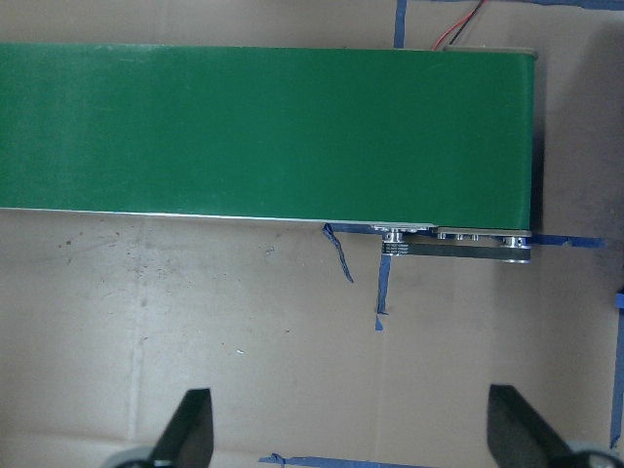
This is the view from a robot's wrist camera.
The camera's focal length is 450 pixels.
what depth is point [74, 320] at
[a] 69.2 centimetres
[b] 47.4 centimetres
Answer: [b]
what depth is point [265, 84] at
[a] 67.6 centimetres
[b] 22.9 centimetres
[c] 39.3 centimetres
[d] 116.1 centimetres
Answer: [c]
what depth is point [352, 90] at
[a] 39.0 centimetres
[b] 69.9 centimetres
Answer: [a]
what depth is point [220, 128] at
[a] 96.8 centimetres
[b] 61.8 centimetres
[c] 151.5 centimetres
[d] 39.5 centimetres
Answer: [d]
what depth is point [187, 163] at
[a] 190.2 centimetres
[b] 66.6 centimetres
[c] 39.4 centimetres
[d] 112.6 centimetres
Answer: [c]
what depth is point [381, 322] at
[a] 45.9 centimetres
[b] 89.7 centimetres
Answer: [a]
